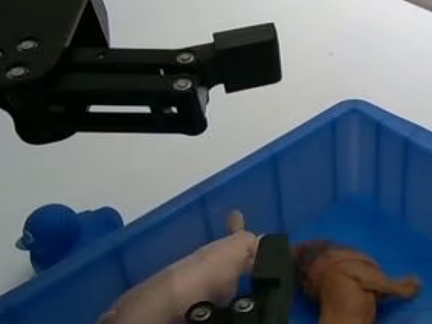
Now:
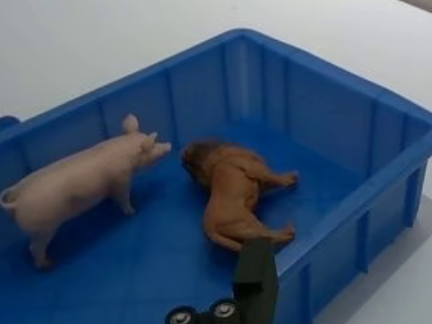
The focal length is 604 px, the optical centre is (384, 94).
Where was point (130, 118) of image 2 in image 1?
[235, 214]
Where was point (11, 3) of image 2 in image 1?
hidden
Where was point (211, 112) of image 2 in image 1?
[319, 194]
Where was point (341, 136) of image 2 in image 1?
out of view
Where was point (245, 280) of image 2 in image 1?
on the gripper
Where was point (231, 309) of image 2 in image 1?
on the gripper
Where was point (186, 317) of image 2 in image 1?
on the gripper
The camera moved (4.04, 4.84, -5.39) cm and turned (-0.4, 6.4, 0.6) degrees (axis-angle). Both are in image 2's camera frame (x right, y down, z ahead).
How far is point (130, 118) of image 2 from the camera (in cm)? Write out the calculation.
Match in image 1: (235, 214)
Lens distortion: small
With the camera's turn undone = (235, 214) rotated by (0.4, -6.4, -0.6) degrees = (163, 216)
Shift in y = 216 - 118 = 98 px
Pixels from centre = 216 - 94 = 122 px
Depth = (focal length × move down - pixels from centre × move ahead) / shift = (604 × 4.84 - 122 × (-5.39)) / 98 = (2923.36 - (-657.58)) / 98 = 3580.94 / 98 = 36.5 cm
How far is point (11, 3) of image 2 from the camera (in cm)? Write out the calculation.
Match in image 1: hidden, so can't triangulate
Estimated depth ≈ 58.9 cm
